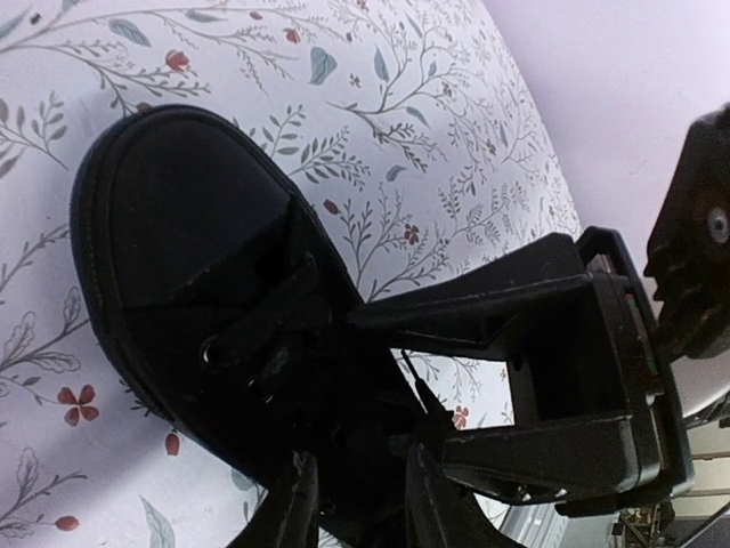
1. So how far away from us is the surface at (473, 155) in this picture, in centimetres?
About 31.7 centimetres.
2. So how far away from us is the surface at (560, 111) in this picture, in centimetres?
About 53.5 centimetres.
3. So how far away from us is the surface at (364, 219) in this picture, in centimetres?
About 20.5 centimetres.
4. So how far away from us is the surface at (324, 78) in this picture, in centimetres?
About 20.4 centimetres.
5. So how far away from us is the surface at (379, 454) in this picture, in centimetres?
About 11.6 centimetres.
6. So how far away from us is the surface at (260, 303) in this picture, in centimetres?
About 10.2 centimetres.
